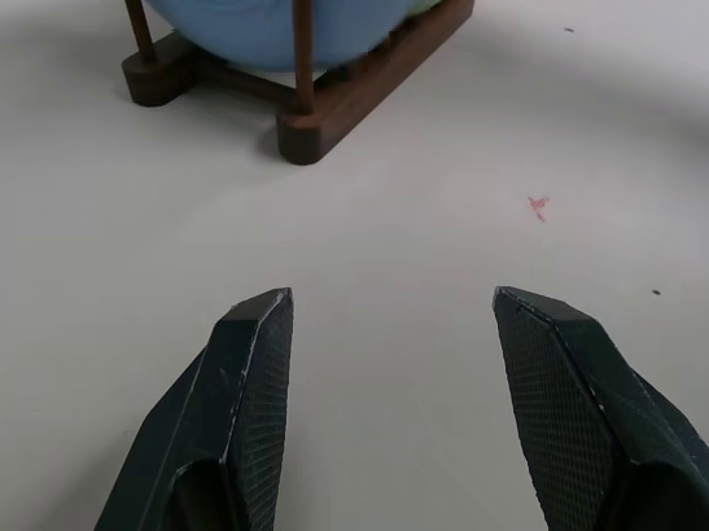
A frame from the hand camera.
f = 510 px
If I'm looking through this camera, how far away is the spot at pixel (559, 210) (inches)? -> The camera is 8.5 in from the spot at pixel (559, 210).
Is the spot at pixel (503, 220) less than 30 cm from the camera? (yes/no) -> Yes.
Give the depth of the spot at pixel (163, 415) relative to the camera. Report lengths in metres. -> It's about 0.065 m away.
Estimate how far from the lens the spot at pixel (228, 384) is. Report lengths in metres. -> That's 0.067 m.
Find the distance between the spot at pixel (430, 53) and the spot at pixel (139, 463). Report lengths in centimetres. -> Somewhere around 29.9 cm.
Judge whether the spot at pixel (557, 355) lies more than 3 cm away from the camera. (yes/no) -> Yes.
